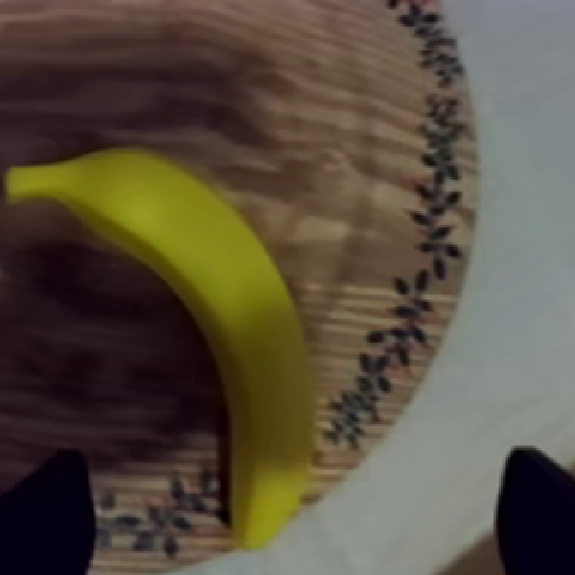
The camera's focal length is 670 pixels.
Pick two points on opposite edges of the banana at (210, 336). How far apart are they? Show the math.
True size ≈ 12.6 cm
Endpoints: (90, 155), (307, 481)
Size in pixels = sqrt((307 - 90)^2 + (481 - 155)^2) = 392 px
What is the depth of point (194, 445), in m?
0.227
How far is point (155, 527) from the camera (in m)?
0.219
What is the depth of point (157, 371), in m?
0.224
